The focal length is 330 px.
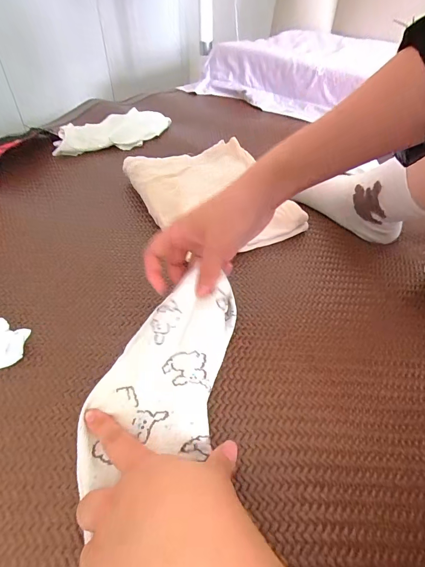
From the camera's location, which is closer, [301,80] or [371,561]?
[371,561]

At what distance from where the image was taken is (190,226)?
0.282 metres

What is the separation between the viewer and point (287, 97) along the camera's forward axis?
74.3cm

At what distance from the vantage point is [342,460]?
249 millimetres

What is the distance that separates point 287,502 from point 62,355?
0.216m

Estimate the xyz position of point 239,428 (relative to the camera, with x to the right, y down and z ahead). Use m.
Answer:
(0.021, 0.114, 0.262)

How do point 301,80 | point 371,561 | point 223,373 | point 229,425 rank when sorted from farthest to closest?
point 301,80 → point 223,373 → point 229,425 → point 371,561

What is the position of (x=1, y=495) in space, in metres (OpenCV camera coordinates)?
(-0.141, 0.142, 0.224)

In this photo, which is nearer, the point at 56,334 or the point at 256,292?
the point at 56,334

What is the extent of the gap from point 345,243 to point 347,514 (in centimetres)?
33.0

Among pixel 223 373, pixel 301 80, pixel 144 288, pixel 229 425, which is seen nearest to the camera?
pixel 229 425

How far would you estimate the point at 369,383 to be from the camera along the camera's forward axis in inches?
11.66

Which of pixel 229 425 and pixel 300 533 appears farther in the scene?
pixel 229 425

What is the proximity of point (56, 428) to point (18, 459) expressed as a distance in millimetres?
29

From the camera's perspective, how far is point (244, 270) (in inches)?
15.37

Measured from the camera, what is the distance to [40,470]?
0.236 m

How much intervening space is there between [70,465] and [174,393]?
88mm

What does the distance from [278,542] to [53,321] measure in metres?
0.261

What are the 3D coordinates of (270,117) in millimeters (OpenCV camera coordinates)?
(124, -354, 715)

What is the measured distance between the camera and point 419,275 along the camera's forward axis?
1.331 ft

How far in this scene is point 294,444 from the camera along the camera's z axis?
0.834 feet

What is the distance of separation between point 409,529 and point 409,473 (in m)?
0.038

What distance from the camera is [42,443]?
24.8 centimetres
